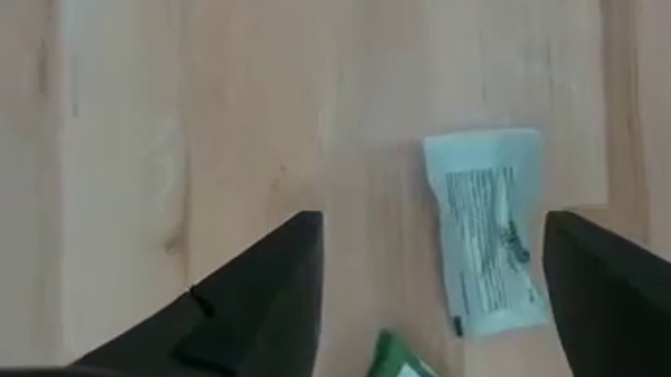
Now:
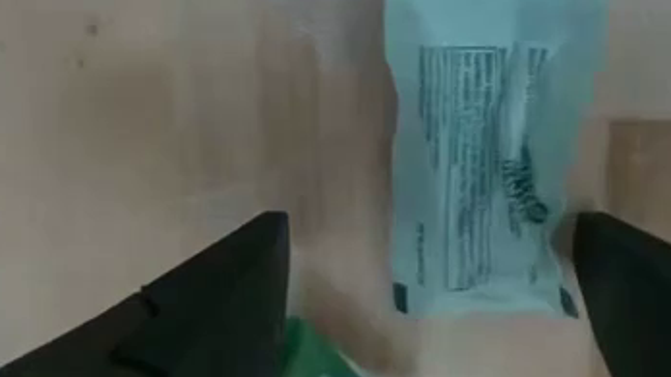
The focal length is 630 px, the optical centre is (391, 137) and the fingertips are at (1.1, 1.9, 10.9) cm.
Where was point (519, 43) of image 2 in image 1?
[498, 166]
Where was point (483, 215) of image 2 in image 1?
[494, 262]
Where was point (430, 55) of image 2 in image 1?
[451, 177]
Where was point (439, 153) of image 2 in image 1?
[464, 229]
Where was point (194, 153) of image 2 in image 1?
[331, 235]
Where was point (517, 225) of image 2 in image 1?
[514, 265]
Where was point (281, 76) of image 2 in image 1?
[380, 193]
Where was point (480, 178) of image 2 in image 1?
[489, 241]
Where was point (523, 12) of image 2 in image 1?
[498, 150]
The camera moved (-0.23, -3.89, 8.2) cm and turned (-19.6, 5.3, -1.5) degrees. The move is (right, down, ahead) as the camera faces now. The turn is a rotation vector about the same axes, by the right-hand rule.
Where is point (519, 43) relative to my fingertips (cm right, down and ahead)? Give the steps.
In image 1: (498, 166)
Lens distortion: small
Without the rotation = (498, 166) rotated by (19.6, -5.3, 1.5) degrees = (444, -52)
Disparity in y = -52 - 43 = -95 px
Pixels from centre = -52 - 137 = -189 px
Depth = (focal length * move down - pixels from centre * move ahead) / disparity = (630 * (-3.89) - (-189) * 8.2) / (-95) = (-2450.7 - (-1549.8)) / (-95) = -900.9 / (-95) = 9.5 cm
Right of the camera = (x - centre x) * depth / focal length = (519 - 391) * 9.5 / 630 = 1.9 cm
Down from the camera = (y - centre y) * depth / focal length = (43 - 137) * 9.5 / 630 = -1.4 cm
Offset = (right, down, depth) - fingertips = (1.9, -1.4, 9.5) - (1.1, 1.9, 10.9) = (0.8, -3.3, -1.4) cm
Would closing now pinch that exact spot? no
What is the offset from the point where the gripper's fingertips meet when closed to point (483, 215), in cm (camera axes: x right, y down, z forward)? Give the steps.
In image 1: (494, 262)
Lens distortion: small
Without the rotation = (494, 262) rotated by (19.6, -5.3, 1.5) degrees = (433, 46)
Disparity in y = 46 - 215 = -169 px
Pixels from centre = 46 - 137 = -91 px
Depth = (focal length * move down - pixels from centre * move ahead) / disparity = (630 * (-3.89) - (-91) * 8.2) / (-169) = (-2450.7 - (-746.2)) / (-169) = -1704.5 / (-169) = 10.1 cm
Right of the camera = (x - centre x) * depth / focal length = (483 - 391) * 10.1 / 630 = 1.5 cm
Down from the camera = (y - centre y) * depth / focal length = (215 - 137) * 10.1 / 630 = 1.3 cm
Offset = (right, down, depth) - fingertips = (1.5, 1.3, 10.1) - (1.1, 1.9, 10.9) = (0.4, -0.6, -0.8) cm
Would closing now pinch that exact spot? yes
